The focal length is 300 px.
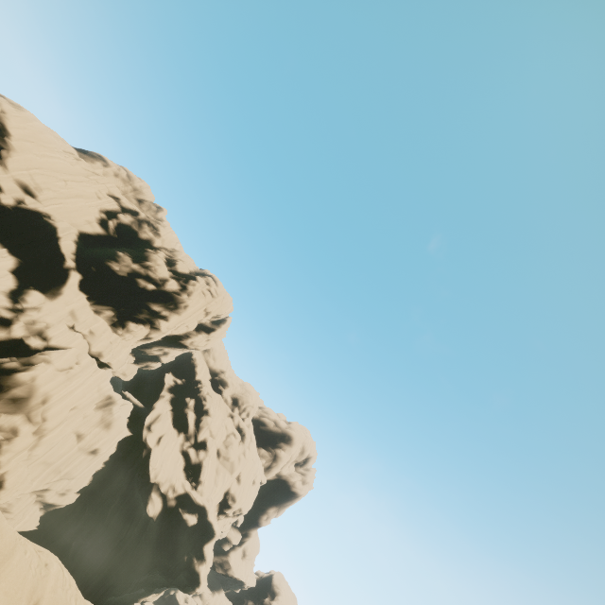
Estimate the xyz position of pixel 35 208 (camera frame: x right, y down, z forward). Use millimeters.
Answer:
(-30319, -10679, 34344)

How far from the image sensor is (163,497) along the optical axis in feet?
128

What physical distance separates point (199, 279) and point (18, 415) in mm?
24151

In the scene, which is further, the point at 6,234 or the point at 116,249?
the point at 116,249

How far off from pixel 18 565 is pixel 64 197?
41765 mm

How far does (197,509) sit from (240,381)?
107 feet

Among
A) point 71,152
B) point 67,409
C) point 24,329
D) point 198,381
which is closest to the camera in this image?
point 24,329

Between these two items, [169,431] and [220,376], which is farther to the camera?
[220,376]

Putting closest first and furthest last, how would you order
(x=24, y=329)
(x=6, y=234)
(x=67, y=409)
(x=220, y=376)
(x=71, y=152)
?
(x=24, y=329) → (x=67, y=409) → (x=6, y=234) → (x=71, y=152) → (x=220, y=376)

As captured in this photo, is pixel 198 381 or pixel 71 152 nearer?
pixel 71 152

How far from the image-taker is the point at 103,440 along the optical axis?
35125mm

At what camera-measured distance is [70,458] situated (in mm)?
32656

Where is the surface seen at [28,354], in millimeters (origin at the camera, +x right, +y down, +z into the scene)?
(-25388, 4867, 28062)

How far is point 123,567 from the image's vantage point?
114ft

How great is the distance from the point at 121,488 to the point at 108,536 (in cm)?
487

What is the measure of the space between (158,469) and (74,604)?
34410 millimetres

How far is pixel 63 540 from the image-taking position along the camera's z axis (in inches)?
1275

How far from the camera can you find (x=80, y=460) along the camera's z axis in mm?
33500

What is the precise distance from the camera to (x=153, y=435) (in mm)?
42969

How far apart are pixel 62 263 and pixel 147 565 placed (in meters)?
36.8

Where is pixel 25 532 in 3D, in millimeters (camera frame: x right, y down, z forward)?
(-28504, 23649, 31078)

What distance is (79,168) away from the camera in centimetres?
4234

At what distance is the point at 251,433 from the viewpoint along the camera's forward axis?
59969mm
